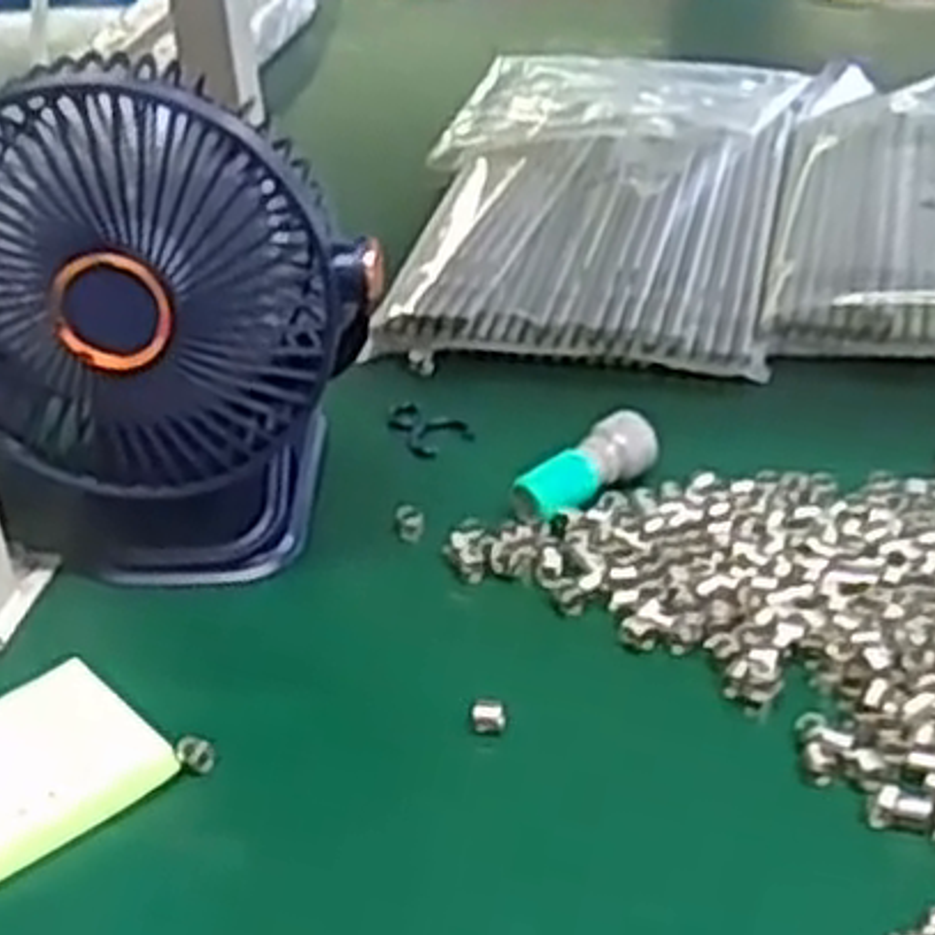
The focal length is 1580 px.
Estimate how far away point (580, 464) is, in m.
0.599
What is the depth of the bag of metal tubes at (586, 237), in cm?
82.4
